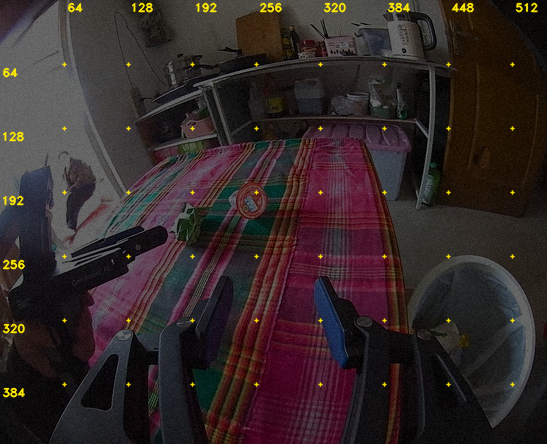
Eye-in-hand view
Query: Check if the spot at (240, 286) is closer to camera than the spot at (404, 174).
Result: Yes.
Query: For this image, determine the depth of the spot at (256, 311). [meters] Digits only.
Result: 0.176
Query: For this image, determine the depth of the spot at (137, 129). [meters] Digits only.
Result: 1.131
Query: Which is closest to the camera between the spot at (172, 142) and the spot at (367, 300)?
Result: spot at (367, 300)
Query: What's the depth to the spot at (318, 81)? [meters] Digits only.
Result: 0.903
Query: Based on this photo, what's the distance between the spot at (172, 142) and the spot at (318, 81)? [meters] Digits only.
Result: 0.965
